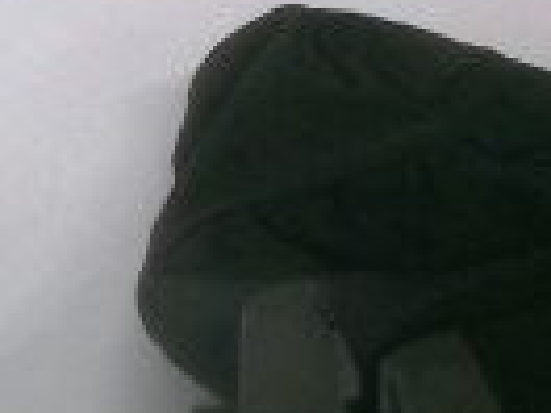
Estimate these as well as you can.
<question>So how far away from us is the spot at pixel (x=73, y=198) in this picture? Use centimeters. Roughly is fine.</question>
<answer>28</answer>
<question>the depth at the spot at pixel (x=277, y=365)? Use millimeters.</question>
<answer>91</answer>
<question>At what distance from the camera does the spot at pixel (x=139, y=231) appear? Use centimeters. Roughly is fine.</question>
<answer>27</answer>
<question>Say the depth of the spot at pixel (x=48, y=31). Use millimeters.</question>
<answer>334</answer>
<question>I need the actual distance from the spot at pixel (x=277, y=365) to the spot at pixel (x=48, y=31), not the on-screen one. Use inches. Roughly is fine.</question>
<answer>11</answer>
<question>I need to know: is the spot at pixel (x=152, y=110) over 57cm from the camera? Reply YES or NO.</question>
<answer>NO</answer>
